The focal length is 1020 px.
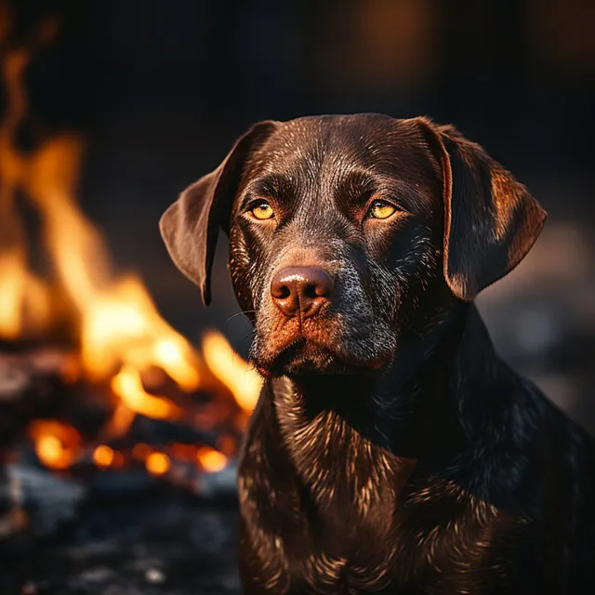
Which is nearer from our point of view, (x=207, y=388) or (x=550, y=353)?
(x=207, y=388)

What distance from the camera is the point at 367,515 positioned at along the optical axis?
2.92m

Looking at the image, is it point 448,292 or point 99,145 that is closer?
point 448,292

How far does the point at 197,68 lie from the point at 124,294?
257cm

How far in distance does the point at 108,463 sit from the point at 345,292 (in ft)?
8.31

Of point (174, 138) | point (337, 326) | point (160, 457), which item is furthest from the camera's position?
point (174, 138)

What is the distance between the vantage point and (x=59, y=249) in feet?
21.0

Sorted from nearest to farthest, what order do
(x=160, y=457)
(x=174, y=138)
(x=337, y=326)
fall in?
(x=337, y=326) → (x=160, y=457) → (x=174, y=138)

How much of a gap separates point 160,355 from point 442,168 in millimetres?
3019

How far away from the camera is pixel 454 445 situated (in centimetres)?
291

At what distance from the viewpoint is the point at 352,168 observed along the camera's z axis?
295 cm

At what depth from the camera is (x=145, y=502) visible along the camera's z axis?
15.4 ft

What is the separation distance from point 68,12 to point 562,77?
395 cm

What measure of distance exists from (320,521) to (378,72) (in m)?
5.89

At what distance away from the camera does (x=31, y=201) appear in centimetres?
667

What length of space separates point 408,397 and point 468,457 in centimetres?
24

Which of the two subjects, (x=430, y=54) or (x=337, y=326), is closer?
(x=337, y=326)

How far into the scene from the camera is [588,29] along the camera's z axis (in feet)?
27.0

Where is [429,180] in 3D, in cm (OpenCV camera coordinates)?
(39, -34, 300)

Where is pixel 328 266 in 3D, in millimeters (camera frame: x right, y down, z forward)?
(82, -82, 2670)

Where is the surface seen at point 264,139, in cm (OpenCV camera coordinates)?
(-11, -50, 325)

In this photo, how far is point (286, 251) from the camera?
109 inches

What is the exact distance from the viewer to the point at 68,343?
6.39 m
